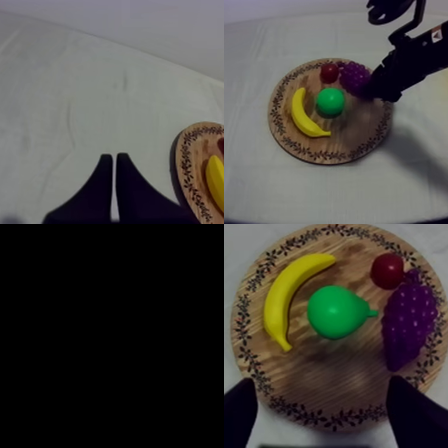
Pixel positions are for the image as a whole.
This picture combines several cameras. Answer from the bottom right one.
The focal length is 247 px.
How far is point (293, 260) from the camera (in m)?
0.354
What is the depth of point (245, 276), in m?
0.351
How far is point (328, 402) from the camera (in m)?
0.296
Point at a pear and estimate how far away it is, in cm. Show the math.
Pixel: (337, 311)
Endpoints: (312, 327), (357, 295)
Apparent span = sqrt((357 - 312)**2 + (327 - 295)**2) = 55 px
True span ~ 6.5 cm
Depth = focal length * true span / apparent span = 247 * 6.5 / 55 = 29.2 cm
